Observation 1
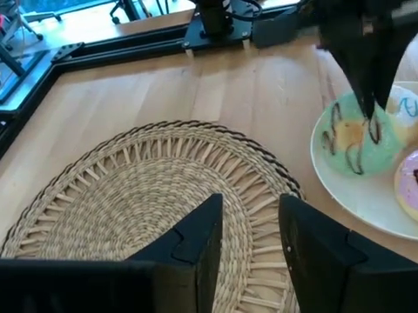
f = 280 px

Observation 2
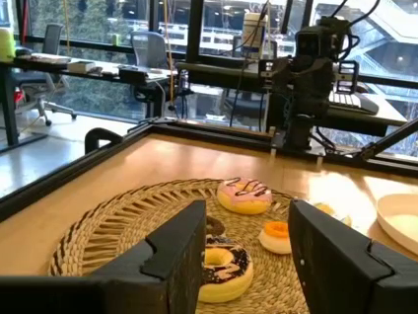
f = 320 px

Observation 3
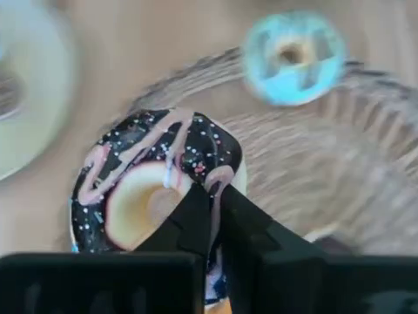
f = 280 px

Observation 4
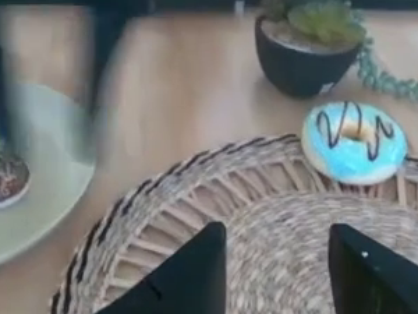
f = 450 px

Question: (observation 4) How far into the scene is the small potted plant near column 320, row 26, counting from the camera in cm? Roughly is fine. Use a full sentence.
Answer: In camera coordinates, the small potted plant near column 320, row 26 has a depth of 40 cm.

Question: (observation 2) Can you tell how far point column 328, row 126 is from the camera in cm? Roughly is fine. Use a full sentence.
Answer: The distance from the camera to point column 328, row 126 comes out to 101 cm.

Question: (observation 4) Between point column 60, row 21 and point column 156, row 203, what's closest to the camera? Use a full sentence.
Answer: Of point column 60, row 21 and point column 156, row 203, nearest the camera position is point column 156, row 203.

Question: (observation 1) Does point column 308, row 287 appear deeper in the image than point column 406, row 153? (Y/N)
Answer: N

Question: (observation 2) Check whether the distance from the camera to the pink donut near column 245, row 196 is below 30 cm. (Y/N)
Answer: N

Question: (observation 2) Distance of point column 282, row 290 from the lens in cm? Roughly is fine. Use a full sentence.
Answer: Looking through the camera, point column 282, row 290 is about 34 cm away.

